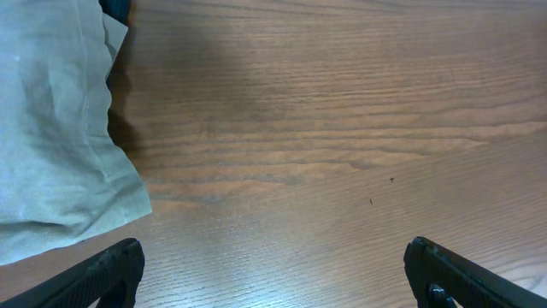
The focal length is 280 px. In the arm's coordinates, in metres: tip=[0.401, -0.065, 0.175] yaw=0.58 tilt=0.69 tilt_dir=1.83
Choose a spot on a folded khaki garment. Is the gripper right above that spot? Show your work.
Folded khaki garment: at (43, 128)
Going straight down, the gripper lands at: (225, 222)
Gap right in the picture ≈ -0.123 m
Gap up in the picture ≈ 0.061 m
Picture right, in the arm's axes = (cos(yaw), sin(yaw)) = (cos(0.58), sin(0.58)) = (0.836, 0.548)
Picture up, in the arm's axes = (-sin(yaw), cos(yaw)) = (-0.548, 0.836)
Move = gap right × picture right + gap up × picture up = -0.123 × (0.836, 0.548) + 0.061 × (-0.548, 0.836) = (-0.136, -0.016) m
Goal = tip + move = (0.401, -0.065) + (-0.136, -0.016) = (0.265, -0.081) m
Distance to move = √((-0.136)² + (-0.016)²) = 0.137 m
Lined up (within 0.02 m)? 0.137 ≥ 0.02, so no
